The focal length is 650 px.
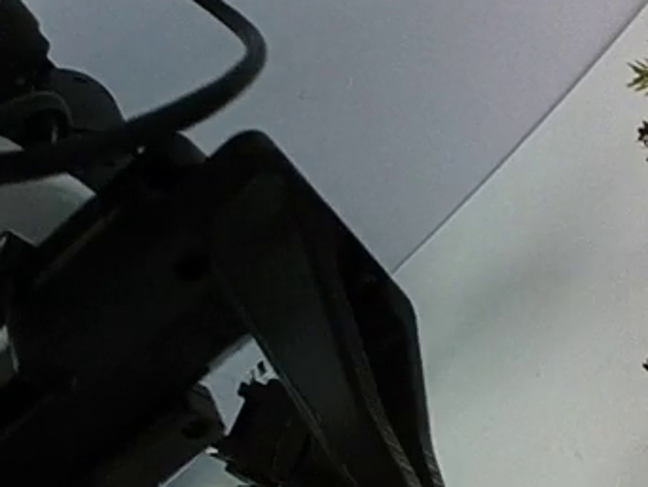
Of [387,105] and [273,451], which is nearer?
[273,451]

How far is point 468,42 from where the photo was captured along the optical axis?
65.3cm

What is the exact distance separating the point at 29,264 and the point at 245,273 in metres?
0.06

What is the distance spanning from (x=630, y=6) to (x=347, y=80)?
378 mm

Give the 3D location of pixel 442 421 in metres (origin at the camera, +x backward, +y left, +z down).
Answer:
(-0.580, -0.110, 0.163)

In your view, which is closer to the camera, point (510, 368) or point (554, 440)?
point (554, 440)

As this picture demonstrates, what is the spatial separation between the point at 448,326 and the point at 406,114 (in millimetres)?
222

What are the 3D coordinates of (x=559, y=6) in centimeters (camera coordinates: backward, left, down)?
(-66.8, -27.1, -25.8)

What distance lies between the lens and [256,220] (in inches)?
4.36

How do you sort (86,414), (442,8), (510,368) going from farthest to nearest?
(442,8)
(510,368)
(86,414)

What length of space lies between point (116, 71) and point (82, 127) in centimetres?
41.0

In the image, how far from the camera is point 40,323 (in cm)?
12.4

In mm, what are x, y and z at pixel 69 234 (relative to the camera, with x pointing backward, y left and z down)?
(-131, 54, -2)

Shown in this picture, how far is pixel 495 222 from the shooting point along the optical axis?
684mm

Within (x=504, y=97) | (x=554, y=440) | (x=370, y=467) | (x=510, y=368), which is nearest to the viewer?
(x=370, y=467)

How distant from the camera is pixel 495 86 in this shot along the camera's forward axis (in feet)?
2.25

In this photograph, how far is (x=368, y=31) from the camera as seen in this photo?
2.015 ft

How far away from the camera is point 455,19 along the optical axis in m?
0.64

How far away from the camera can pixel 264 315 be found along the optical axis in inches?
4.21

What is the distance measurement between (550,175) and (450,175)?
115 mm

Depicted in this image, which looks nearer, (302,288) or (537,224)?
(302,288)

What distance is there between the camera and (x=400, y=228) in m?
0.73

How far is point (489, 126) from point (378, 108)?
140 mm
